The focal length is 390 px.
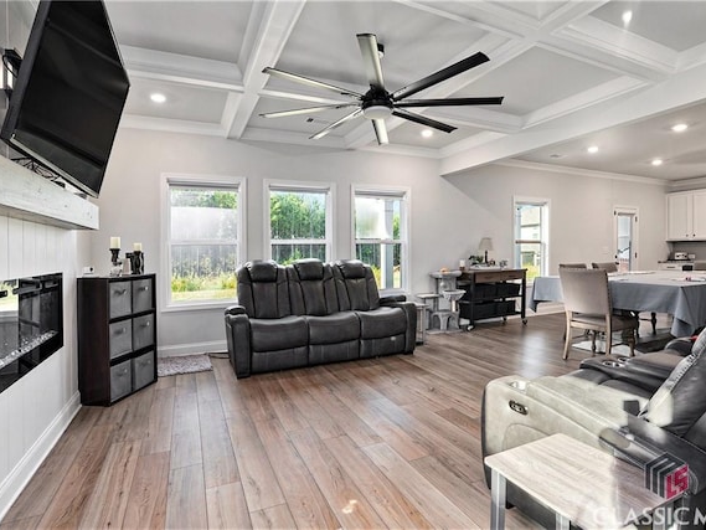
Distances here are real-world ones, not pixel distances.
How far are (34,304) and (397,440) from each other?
2.39 meters

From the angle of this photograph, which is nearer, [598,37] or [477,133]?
[598,37]

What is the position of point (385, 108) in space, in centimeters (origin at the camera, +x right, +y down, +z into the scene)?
(24, -117, 294)

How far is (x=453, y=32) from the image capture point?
295cm

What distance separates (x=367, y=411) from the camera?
3015mm

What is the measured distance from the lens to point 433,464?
2.26 meters

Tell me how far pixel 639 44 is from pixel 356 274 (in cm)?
349

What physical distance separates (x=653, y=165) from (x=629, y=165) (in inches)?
16.0

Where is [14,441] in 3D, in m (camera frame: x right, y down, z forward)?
(-1.74, 0.91, 2.01)

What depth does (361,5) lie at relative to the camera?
2.62 metres

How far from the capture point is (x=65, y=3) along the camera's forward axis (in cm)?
163

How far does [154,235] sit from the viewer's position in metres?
4.67

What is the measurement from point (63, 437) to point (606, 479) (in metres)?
3.09

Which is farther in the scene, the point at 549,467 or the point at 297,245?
the point at 297,245

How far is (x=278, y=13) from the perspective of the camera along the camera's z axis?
2.40 m

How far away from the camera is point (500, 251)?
279 inches

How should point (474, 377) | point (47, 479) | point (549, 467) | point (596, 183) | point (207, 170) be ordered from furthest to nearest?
point (596, 183), point (207, 170), point (474, 377), point (47, 479), point (549, 467)

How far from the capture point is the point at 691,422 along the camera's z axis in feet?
4.39

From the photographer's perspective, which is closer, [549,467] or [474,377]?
[549,467]

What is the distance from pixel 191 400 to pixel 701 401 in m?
3.26

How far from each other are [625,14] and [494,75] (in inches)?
42.9

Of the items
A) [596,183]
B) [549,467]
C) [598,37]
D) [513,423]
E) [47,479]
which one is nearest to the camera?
[549,467]

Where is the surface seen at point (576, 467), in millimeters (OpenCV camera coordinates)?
(690, 625, 1223)
